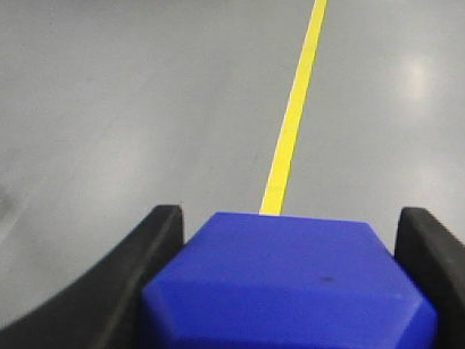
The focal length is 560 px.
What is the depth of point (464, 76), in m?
2.092
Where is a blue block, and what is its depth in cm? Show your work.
Pixel: (272, 307)
Edges: (142, 306), (431, 306)
Span in the image = 431 - 142 = 289 px
Actual span ≈ 4.7 cm
Distance = focal length · actual span / span in the image = 560 · 4.7 / 289 = 9.1 cm
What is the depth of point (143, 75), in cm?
207.0
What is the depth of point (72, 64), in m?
2.131
